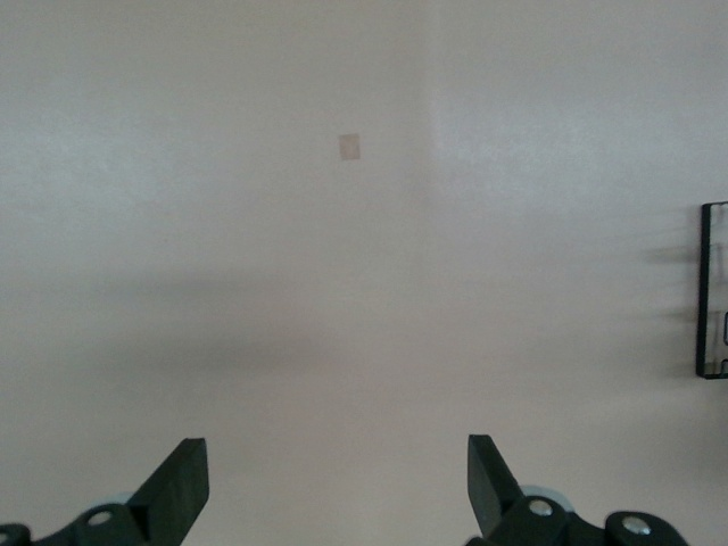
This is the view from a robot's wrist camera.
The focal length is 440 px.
What's the as-the-crow-flies distance from the holder at (710, 291) to point (237, 99)? -> 63.3 centimetres
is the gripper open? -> yes, its two fingers are spread apart.
Checking: how far is point (192, 306) from point (172, 406)? -> 13.8 centimetres
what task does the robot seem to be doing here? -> it's not clear, since the gripper is open and isn't holding anything.
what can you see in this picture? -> two black gripper fingers point toward a mostly bare, pale surface, with a small tan square on it and part of a black frame-like object at the right edge.
Give me the range from the camera to the holder at (710, 291). -> 55.5 centimetres
Tell me the distance between the camera and point (615, 453). -> 58.6 centimetres
